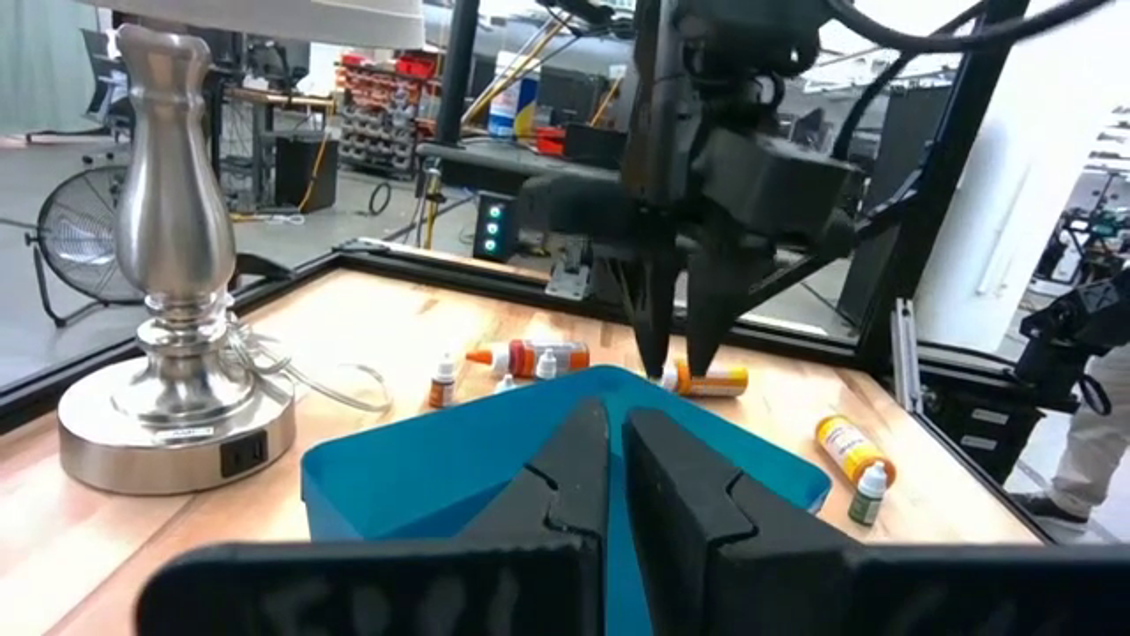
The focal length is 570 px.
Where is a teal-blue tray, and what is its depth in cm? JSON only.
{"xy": [401, 479], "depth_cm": 33.4}
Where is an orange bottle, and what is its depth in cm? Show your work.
Position in the image: (512, 355)
Edges: (467, 358), (588, 358)
Size in the image = 588 − 467 = 121 px
Real size ≈ 13.0 cm
Distance from the camera = focal length × real size / size in the image = 570 × 13.0 / 121 = 61.2 cm
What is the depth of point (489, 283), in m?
0.873
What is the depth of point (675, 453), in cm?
8.2
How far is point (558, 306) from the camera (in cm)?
86.0
